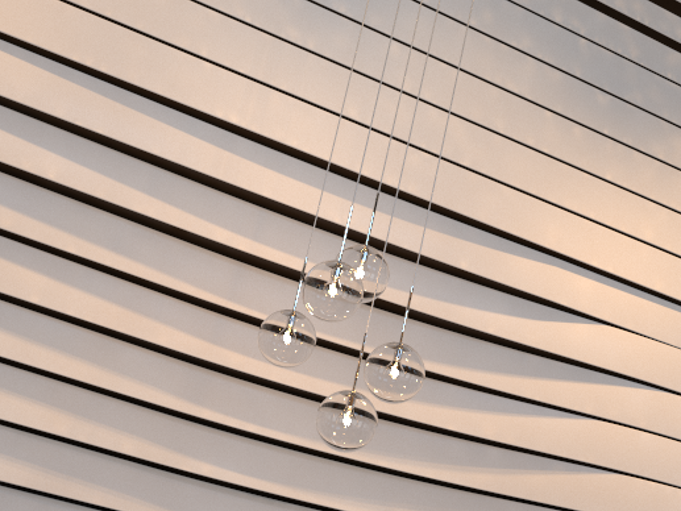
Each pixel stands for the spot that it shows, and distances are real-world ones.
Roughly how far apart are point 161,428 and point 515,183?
156 centimetres

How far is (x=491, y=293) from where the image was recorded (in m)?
4.28

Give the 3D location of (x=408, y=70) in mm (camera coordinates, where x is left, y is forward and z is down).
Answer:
(-248, 4187, -663)

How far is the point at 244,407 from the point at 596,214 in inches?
60.2

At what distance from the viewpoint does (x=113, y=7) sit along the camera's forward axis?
148 inches

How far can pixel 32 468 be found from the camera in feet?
12.5

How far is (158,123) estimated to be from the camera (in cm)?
380

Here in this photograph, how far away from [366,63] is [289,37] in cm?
30

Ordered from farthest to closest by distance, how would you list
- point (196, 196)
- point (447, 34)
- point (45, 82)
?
point (447, 34) > point (196, 196) > point (45, 82)

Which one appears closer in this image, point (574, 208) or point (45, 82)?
point (45, 82)

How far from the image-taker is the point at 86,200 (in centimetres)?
381

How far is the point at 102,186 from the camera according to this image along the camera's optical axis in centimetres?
374

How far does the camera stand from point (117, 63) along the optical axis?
3732 mm

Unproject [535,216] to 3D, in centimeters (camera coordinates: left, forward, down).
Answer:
(-73, 430, -14)

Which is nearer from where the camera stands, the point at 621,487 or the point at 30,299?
the point at 30,299

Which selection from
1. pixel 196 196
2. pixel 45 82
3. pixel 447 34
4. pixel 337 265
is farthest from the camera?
pixel 447 34

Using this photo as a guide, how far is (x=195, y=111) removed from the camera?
385 centimetres

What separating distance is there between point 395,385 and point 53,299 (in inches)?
49.2

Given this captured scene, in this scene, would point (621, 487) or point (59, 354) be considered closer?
point (59, 354)

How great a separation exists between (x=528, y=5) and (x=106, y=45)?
1.67 m

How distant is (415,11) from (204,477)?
1.85 m

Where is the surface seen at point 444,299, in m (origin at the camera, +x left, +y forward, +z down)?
(-0.38, 4.21, 0.16)

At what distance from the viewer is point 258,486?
4.17 m
